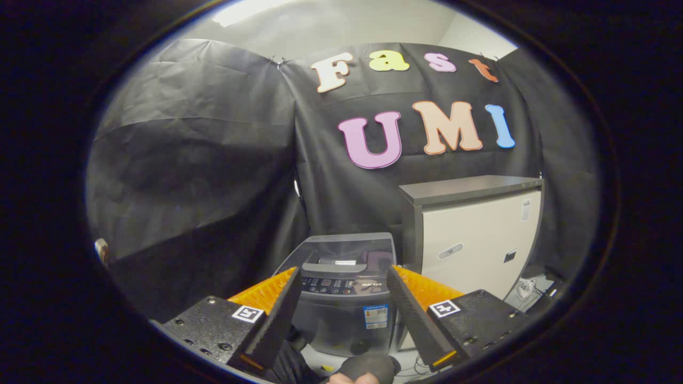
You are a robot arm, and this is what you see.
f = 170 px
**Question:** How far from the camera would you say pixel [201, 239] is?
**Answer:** The camera is 357 millimetres from pixel [201, 239].

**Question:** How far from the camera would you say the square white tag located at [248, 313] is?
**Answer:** The camera is 58 millimetres from the square white tag located at [248, 313].

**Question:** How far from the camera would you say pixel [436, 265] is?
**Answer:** The camera is 312 millimetres from pixel [436, 265].

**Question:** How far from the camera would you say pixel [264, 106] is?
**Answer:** The camera is 623 millimetres from pixel [264, 106].

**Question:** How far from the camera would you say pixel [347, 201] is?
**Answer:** The camera is 894 millimetres from pixel [347, 201].

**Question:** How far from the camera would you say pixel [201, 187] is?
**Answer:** The camera is 371 millimetres from pixel [201, 187].

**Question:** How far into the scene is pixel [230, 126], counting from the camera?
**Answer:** Somewhere near 458 millimetres.

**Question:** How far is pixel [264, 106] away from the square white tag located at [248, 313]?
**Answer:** ~846 millimetres

